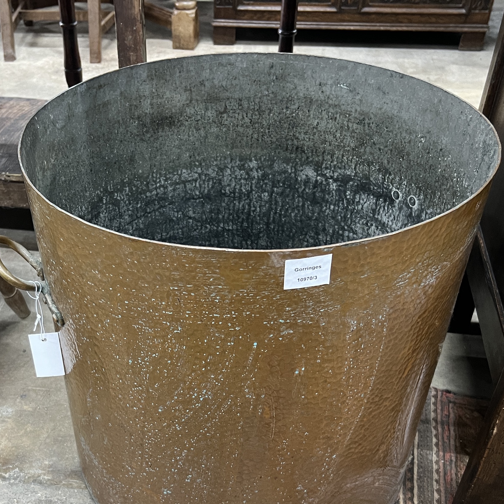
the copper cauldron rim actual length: 51 cm
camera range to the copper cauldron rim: 95 cm
